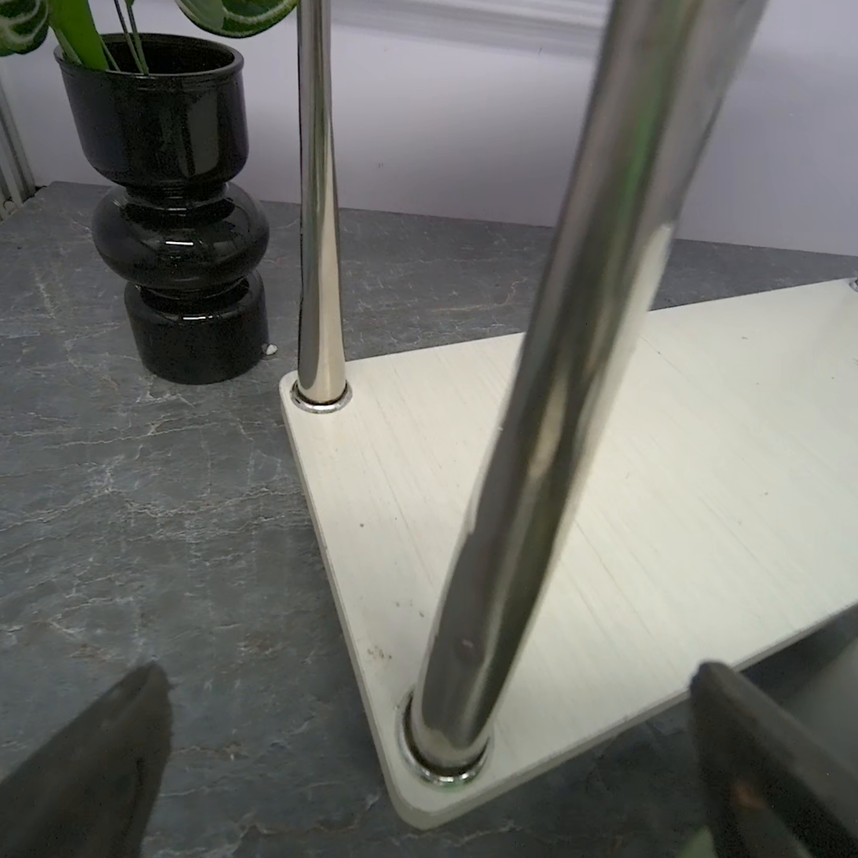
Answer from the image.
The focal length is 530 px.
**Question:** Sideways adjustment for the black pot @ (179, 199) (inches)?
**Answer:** 5.3 in to the left, roughly.

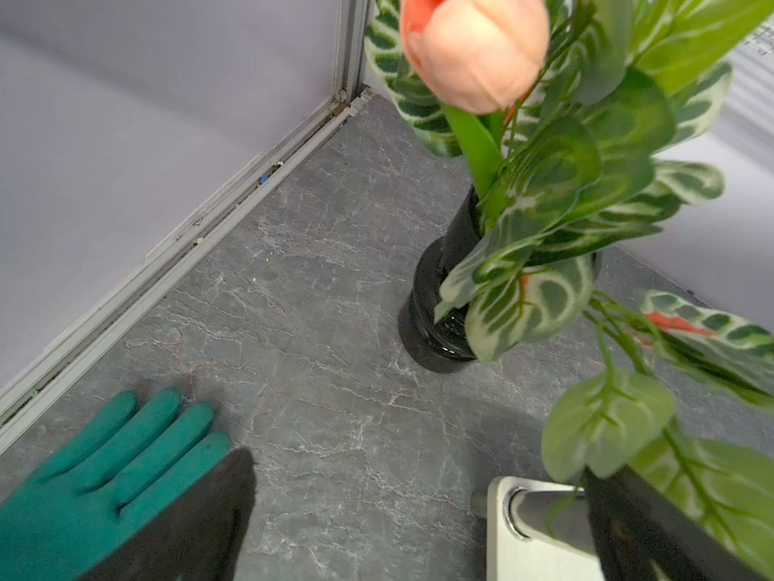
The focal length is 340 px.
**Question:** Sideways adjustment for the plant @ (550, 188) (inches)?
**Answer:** 1.7 in to the right, roughly.

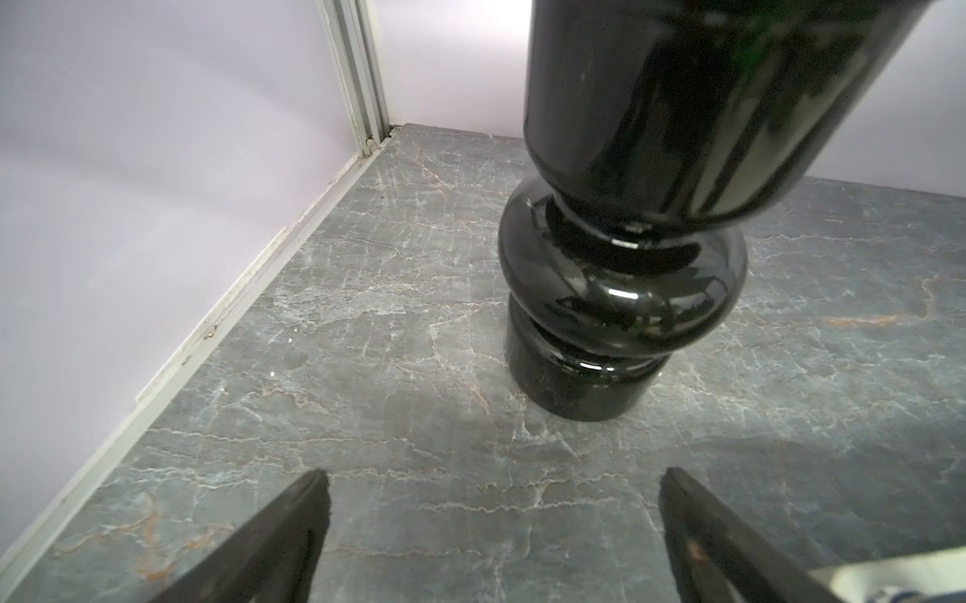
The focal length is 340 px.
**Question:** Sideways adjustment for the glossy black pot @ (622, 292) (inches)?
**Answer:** 1.9 in to the right, roughly.

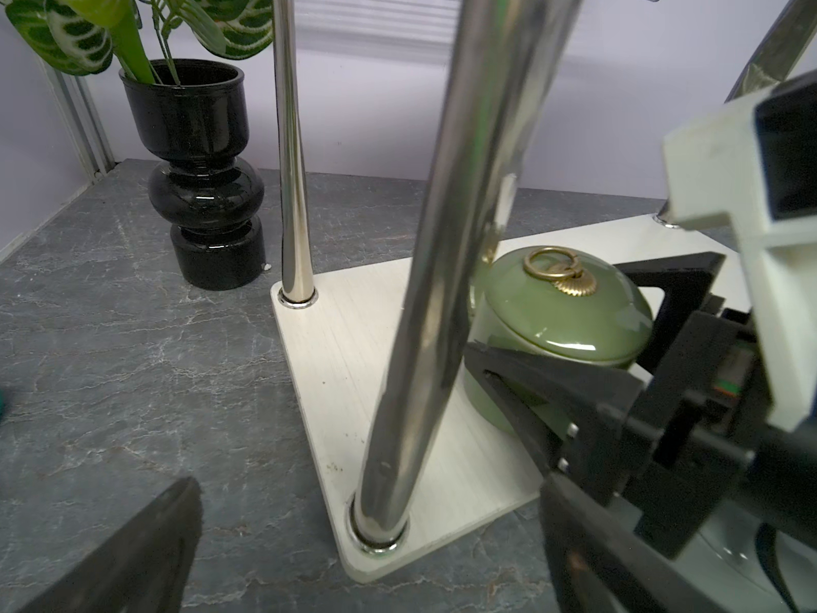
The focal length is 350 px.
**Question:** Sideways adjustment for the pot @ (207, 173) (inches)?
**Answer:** 5.3 in to the left, roughly.

